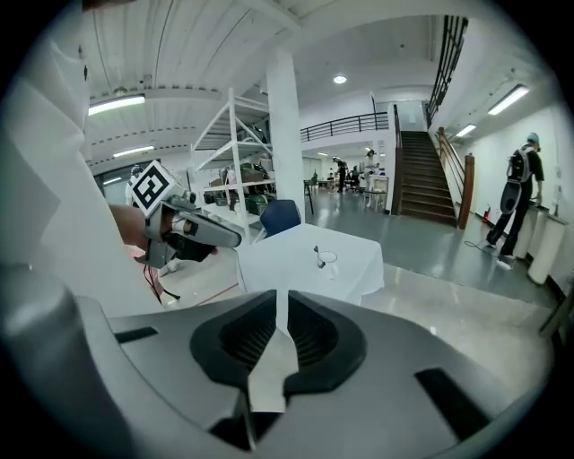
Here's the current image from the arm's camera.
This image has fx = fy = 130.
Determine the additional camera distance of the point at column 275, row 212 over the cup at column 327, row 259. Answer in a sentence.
The point at column 275, row 212 is 0.93 m farther back.

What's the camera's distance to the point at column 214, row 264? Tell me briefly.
Estimated at 1.78 m.

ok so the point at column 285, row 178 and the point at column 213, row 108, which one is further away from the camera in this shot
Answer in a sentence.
The point at column 213, row 108 is further.

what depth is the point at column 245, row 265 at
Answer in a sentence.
The camera is 0.74 m from the point at column 245, row 265.

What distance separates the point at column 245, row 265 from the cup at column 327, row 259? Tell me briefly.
Around 0.47 m.

